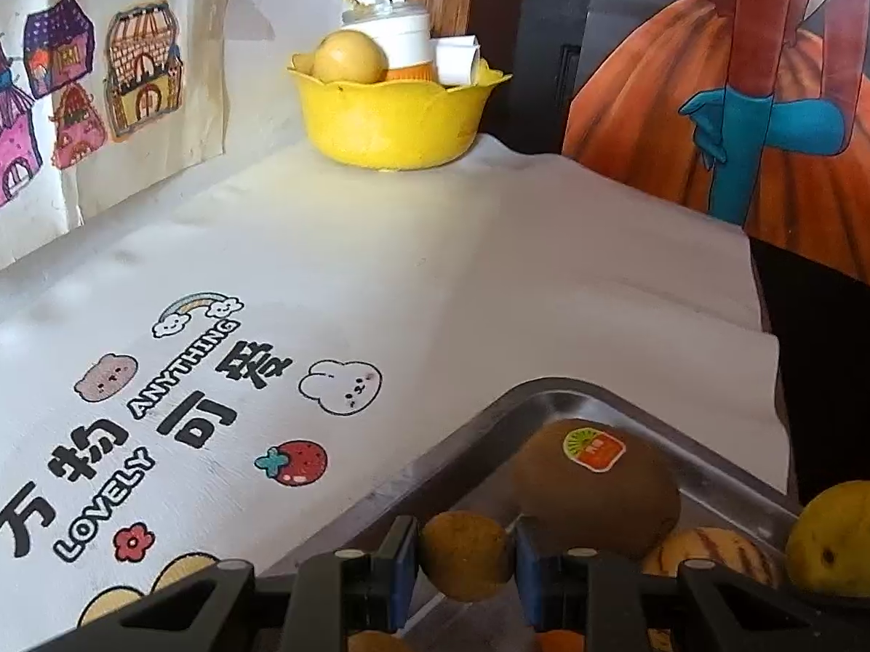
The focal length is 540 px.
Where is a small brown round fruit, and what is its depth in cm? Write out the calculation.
Pixel: (465, 554)
Endpoints: (465, 511), (465, 602)
Size in pixels = 602 - 511 = 91 px
Physical size: about 2.6 cm
Depth = focal length * physical size / size in pixels = 540 * 2.6 / 91 = 15.4 cm
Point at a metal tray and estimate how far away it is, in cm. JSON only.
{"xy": [713, 462], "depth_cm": 22.8}
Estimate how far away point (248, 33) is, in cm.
38.9
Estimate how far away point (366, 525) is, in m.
0.19
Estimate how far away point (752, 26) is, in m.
0.54
